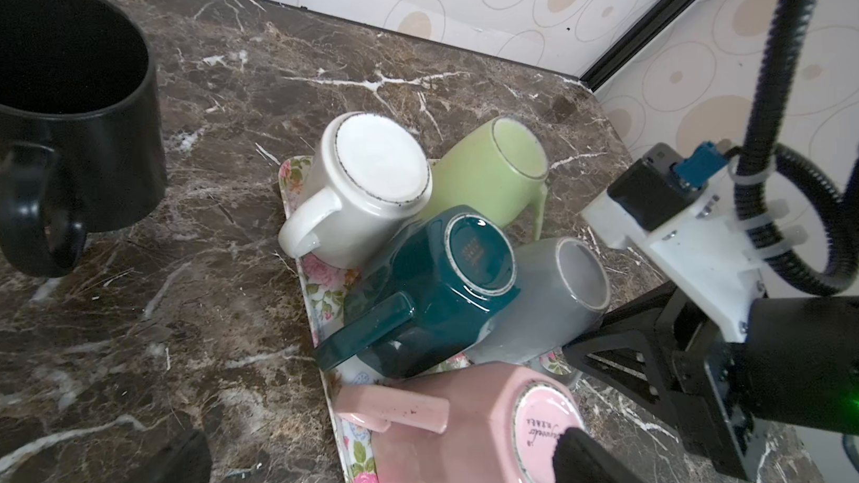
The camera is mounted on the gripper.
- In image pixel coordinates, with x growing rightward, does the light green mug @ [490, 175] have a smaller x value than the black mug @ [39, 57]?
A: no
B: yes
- A
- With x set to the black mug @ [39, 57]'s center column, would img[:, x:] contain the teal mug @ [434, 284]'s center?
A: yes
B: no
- A
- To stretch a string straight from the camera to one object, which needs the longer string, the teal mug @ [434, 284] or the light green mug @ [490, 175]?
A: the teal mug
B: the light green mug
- B
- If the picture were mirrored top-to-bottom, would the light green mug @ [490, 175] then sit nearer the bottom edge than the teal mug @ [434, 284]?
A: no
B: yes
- B
